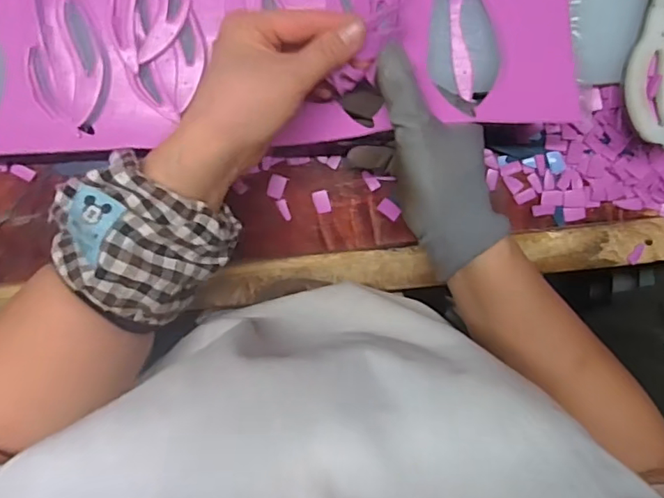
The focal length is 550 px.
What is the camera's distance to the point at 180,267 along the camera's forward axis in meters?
0.314

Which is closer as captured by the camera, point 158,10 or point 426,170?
point 426,170

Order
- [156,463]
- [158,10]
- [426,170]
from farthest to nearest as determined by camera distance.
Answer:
[158,10] → [426,170] → [156,463]

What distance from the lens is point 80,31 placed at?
0.384 m

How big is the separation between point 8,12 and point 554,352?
16.54 inches

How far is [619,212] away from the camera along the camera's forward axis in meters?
0.412

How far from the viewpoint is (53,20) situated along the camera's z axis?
15.08 inches

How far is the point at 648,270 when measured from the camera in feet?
2.137

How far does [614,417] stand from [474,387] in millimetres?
138

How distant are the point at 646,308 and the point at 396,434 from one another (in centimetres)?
53.5

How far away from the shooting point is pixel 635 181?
1.299 feet

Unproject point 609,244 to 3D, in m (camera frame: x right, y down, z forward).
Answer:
(0.216, -0.003, 0.400)

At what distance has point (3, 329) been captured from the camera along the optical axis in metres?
0.310

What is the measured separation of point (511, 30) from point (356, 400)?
257 millimetres

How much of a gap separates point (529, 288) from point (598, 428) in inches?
3.63

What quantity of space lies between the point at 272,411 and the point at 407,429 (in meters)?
0.057

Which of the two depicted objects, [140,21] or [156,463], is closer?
[156,463]

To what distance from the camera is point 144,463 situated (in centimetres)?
21.6

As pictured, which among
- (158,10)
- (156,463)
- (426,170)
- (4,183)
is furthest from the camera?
(4,183)

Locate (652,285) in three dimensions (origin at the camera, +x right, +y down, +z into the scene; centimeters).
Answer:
(40.4, 4.5, 64.5)

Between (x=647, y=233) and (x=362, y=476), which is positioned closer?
(x=362, y=476)

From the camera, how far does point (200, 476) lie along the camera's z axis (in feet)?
0.701

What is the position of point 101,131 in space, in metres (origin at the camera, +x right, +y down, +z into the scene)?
(-0.155, -0.083, 0.395)
